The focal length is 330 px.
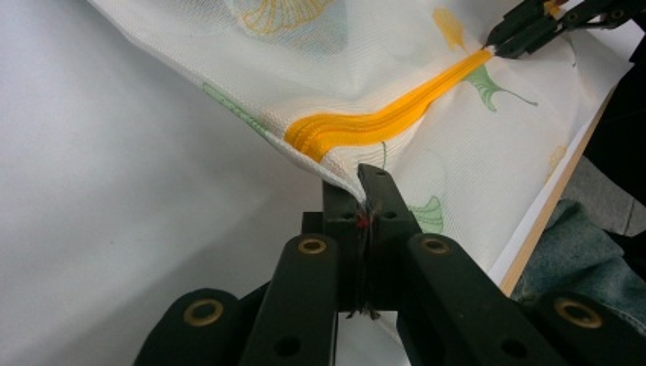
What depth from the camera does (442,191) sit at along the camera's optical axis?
0.561ft

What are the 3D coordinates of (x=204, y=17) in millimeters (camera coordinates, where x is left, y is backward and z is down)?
(54, -150, -75)

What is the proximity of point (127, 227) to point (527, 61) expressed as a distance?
29.6 centimetres

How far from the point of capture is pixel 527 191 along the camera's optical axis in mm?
196

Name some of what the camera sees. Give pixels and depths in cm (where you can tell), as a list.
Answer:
- zipper (381, 121): 17.1 cm
- mesh (320, 46)

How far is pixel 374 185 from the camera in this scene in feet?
0.33

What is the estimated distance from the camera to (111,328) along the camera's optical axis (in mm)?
100

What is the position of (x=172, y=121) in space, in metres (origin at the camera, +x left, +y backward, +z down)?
(0.061, -0.134, -0.025)

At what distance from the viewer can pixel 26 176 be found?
0.353ft

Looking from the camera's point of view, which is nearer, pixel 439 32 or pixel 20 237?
pixel 20 237

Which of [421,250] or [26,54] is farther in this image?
[26,54]

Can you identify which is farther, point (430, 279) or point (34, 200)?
point (34, 200)

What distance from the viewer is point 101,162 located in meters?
0.12

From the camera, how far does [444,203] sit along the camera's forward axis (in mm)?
167

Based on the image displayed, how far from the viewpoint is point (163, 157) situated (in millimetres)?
126

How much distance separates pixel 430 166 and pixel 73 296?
6.24 inches

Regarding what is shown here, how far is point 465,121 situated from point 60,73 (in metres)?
0.20

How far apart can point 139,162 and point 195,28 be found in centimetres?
6.7
